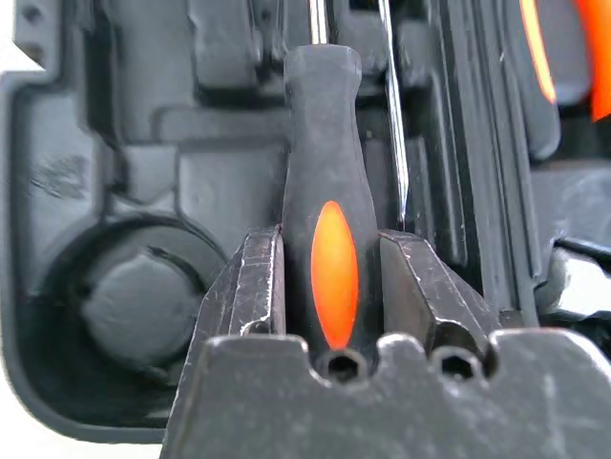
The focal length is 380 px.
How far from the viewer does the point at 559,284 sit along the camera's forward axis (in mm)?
125

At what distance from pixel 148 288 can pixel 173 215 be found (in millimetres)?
23

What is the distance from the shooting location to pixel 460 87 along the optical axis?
12.6cm

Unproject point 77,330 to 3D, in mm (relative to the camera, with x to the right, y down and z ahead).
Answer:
(-64, 30, 107)

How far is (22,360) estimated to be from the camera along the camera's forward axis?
93 millimetres

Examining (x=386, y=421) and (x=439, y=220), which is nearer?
(x=386, y=421)

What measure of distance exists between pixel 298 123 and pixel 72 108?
0.236 ft

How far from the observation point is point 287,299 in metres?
0.087

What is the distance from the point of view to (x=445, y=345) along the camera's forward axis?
0.199ft

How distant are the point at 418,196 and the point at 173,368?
96mm

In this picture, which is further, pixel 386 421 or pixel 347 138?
pixel 347 138

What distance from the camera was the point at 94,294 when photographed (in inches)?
4.32

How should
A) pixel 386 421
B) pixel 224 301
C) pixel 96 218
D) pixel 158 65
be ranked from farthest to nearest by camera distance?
pixel 158 65
pixel 96 218
pixel 224 301
pixel 386 421

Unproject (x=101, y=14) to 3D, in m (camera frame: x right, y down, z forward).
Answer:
(-0.069, -0.073, 0.129)

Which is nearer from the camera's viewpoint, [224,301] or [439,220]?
[224,301]

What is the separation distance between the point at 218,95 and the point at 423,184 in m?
0.077

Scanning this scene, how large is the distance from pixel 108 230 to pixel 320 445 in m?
0.097

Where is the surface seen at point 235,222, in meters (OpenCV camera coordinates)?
(-0.020, -0.001, 0.116)

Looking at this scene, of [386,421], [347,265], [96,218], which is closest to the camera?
[386,421]

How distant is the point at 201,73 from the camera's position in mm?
124

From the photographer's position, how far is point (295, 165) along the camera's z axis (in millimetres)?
95

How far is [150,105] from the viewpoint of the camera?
131 mm
